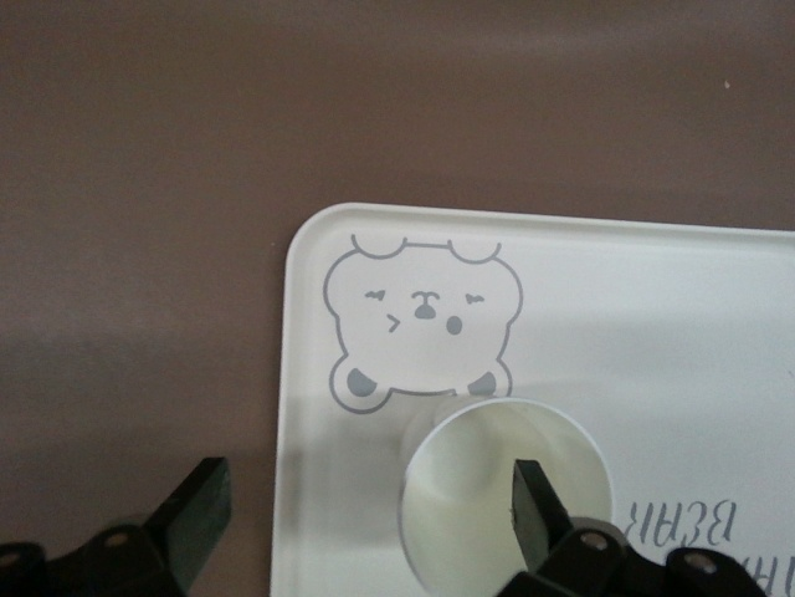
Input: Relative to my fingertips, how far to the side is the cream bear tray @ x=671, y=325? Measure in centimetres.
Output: 15.8 cm to the right
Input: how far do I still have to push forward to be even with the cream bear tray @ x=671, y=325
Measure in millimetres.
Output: 102 mm
